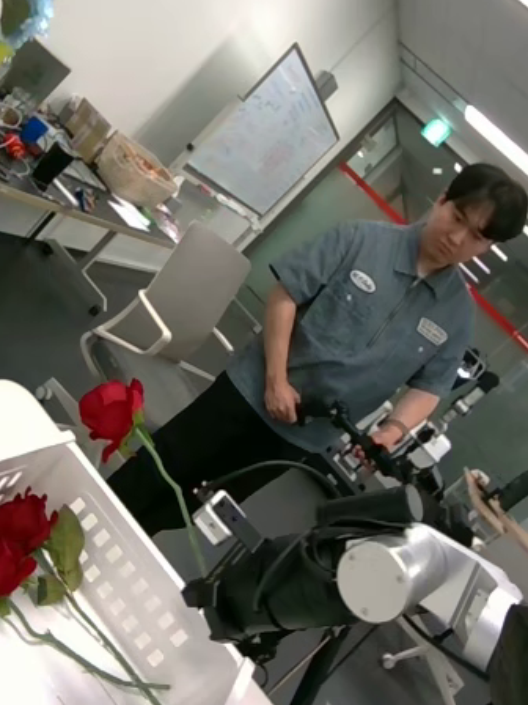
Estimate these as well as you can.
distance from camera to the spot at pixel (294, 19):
371 centimeters
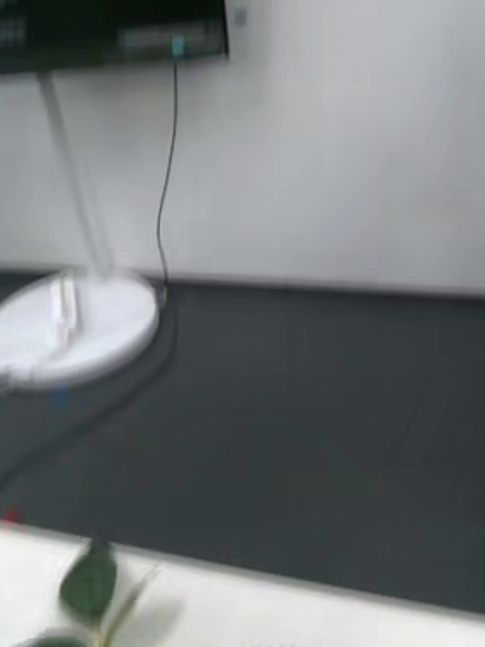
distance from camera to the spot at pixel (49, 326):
205 centimeters
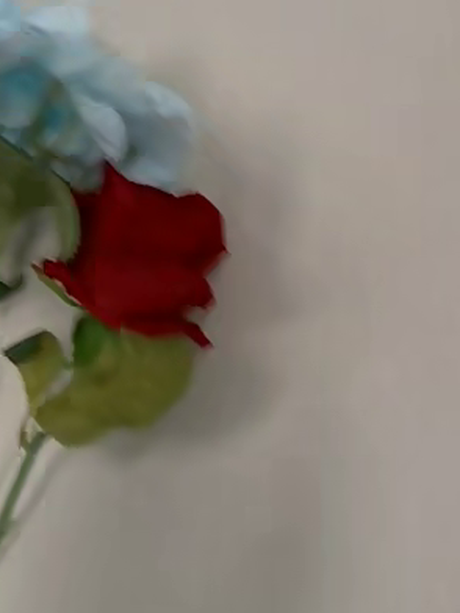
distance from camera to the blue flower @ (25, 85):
22 centimeters
